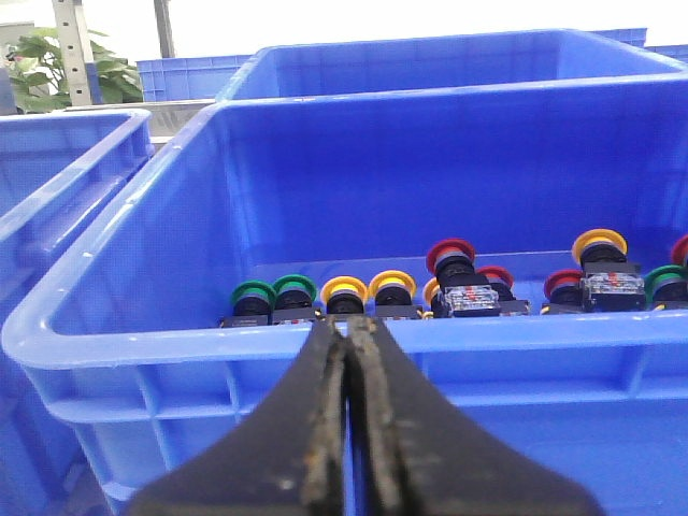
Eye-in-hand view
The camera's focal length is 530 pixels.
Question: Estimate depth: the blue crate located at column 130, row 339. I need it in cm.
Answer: 17.3cm.

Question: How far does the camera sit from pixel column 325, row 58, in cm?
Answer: 70.8cm.

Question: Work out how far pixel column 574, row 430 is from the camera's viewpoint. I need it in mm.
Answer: 192mm.

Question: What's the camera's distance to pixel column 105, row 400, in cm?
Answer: 18.0cm.

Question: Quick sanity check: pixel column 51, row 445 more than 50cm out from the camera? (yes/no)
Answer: No.

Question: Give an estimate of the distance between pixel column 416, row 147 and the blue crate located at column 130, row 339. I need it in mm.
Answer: 315mm.

